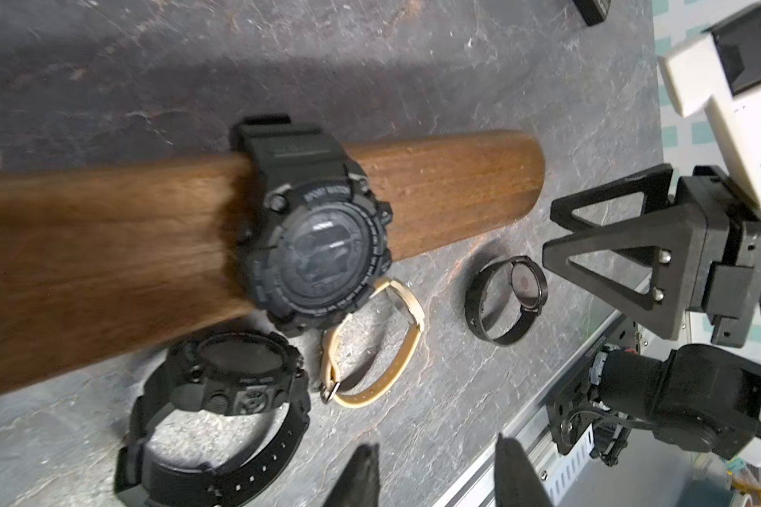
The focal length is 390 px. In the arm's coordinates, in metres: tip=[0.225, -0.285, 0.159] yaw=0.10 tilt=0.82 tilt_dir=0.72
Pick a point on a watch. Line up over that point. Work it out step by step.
Watch: pixel (313, 244)
Spot straight below the gripper: (285, 363)
Gap right in the image ~ -0.011 m (measured parallel to the ground, though from here the point appears right of the landing spot)
Gap up in the image ~ 0.050 m
Image right, in the arm's axes = (cos(yaw), sin(yaw)) = (cos(0.10), sin(0.10)) = (0.995, 0.100)
Image up, in the arm's axes = (-sin(yaw), cos(yaw)) = (-0.100, 0.995)
Move = gap right * image right + gap up * image up = -0.011 * (0.995, 0.100) + 0.050 * (-0.100, 0.995) = (-0.016, 0.049) m
Target = tip + move = (0.225, -0.285) + (-0.016, 0.049) = (0.209, -0.236) m
Length of the move = sqrt((-0.016)**2 + 0.049**2) = 0.052 m
Lined up before the move (within 0.02 m)? 0.052 >= 0.02, so no
